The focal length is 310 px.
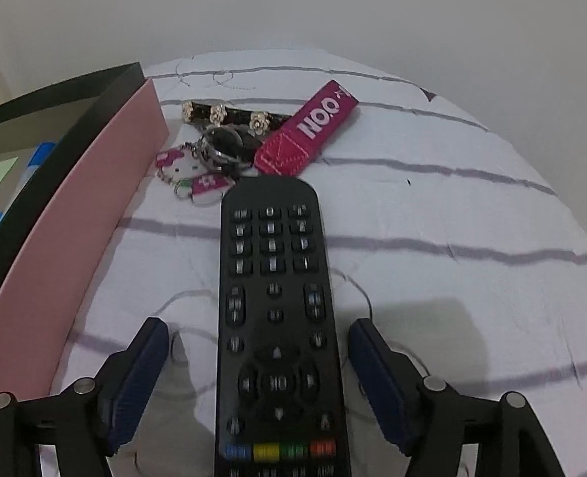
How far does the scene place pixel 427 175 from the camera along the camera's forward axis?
0.18 meters

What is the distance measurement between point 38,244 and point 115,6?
40.9 cm

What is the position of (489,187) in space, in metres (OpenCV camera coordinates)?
(0.132, -0.033, 0.174)

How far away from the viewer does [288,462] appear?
76 millimetres

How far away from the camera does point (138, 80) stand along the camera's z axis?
0.497 feet

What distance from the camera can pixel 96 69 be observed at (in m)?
0.38

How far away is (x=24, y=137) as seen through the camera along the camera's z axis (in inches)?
7.23

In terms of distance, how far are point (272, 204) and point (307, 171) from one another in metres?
0.04

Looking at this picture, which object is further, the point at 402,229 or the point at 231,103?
the point at 231,103

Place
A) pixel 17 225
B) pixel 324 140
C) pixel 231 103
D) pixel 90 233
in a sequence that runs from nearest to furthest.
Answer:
1. pixel 17 225
2. pixel 90 233
3. pixel 324 140
4. pixel 231 103

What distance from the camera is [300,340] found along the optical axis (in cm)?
10.3

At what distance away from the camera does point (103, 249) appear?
0.13 metres

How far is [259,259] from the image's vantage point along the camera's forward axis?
0.12 metres

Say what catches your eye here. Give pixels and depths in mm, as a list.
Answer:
- Hello Kitty charm [181,167]: 178 mm
- black remote control [277,342]: 102 mm
- box [70,226]: 109 mm
- pink fabric tag [307,128]: 181 mm
- striped bedsheet [464,226]: 150 mm

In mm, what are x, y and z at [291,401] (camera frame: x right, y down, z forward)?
(1, 52, 89)

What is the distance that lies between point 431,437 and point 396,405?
0.02 metres

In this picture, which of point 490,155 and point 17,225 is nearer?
point 17,225

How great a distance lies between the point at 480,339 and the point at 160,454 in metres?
0.13
